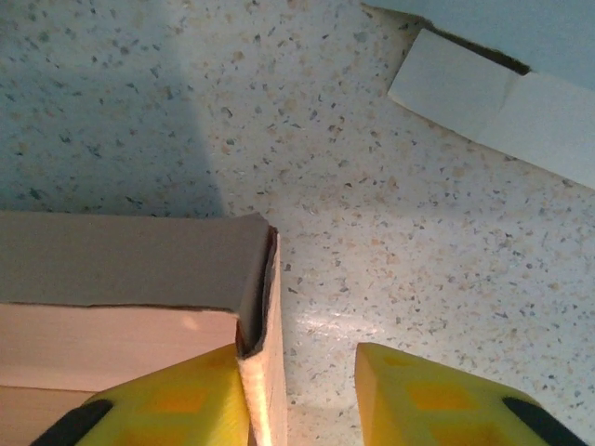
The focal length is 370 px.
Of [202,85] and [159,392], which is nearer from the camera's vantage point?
[159,392]

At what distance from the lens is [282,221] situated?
0.465 feet

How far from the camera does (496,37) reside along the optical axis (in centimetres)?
10.6

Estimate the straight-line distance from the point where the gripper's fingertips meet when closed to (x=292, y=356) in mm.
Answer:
67

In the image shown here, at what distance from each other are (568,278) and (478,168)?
0.059m

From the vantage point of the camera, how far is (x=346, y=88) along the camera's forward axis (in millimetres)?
128

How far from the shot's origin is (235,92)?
130mm

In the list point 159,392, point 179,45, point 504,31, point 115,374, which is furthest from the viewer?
point 115,374

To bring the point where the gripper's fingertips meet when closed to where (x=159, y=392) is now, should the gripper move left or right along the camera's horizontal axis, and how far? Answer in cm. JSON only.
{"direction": "left", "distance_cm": 2.8}

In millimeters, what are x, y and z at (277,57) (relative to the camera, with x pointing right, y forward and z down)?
(-7, 126, -59)

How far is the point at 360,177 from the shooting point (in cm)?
13.6

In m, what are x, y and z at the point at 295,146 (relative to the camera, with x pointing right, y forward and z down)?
(-0.001, 0.134, -0.030)

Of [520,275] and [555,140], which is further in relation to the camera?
[520,275]

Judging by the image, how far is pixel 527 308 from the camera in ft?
0.480

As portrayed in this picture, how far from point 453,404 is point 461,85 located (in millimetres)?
97

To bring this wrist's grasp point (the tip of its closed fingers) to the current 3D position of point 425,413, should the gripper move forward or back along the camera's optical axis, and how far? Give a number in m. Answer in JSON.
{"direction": "back", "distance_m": 0.033}

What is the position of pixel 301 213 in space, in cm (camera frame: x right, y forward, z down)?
(0.1, 14.0, -0.5)

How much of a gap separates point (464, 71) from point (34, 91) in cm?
15.2

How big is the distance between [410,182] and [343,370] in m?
0.085

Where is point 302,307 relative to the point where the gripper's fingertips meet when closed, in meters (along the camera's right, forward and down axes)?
(0.000, 0.058, -0.001)

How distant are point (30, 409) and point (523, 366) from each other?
0.220m

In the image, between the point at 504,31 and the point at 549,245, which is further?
the point at 549,245

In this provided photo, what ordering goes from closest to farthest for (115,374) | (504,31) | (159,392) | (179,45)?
(159,392), (504,31), (179,45), (115,374)

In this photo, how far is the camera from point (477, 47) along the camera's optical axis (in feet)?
0.364

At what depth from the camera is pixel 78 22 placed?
126 millimetres

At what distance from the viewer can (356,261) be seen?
5.69 inches

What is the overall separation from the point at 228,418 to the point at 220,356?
0.062 ft
